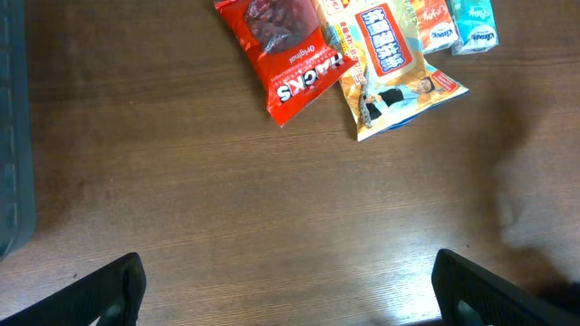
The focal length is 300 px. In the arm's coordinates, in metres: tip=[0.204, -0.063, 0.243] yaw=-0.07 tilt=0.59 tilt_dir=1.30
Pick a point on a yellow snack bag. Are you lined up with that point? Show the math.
Yellow snack bag: pixel (395, 86)
Spot straight below the gripper: (259, 217)
Error right in the picture ~ 0.155 m
Error up in the picture ~ 0.154 m
Picture right, in the arm's axes = (cos(yaw), sin(yaw)) = (cos(-0.07), sin(-0.07)) = (0.998, -0.070)
Picture up, in the arm's axes = (-sin(yaw), cos(yaw)) = (0.070, 0.998)
Move = error right * picture right + error up * picture up = 0.155 * (0.998, -0.070) + 0.154 * (0.070, 0.998) = (0.165, 0.143) m
Target = tip + move = (0.204, -0.063) + (0.165, 0.143) = (0.369, 0.080) m
Length of the move = sqrt(0.165**2 + 0.143**2) = 0.218 m
Lined up (within 0.02 m)? 0.218 >= 0.02, so no
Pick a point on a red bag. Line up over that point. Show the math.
Red bag: pixel (299, 66)
Spot straight below the gripper: (259, 217)
Error right in the picture ~ 0.039 m
Error up in the picture ~ 0.169 m
Picture right, in the arm's axes = (cos(yaw), sin(yaw)) = (cos(-0.07), sin(-0.07)) = (0.998, -0.070)
Picture up, in the arm's axes = (-sin(yaw), cos(yaw)) = (0.070, 0.998)
Move = error right * picture right + error up * picture up = 0.039 * (0.998, -0.070) + 0.169 * (0.070, 0.998) = (0.051, 0.166) m
Target = tip + move = (0.204, -0.063) + (0.051, 0.166) = (0.255, 0.103) m
Length of the move = sqrt(0.051**2 + 0.166**2) = 0.174 m
Lined up before the move (within 0.02 m)? 0.174 >= 0.02, so no
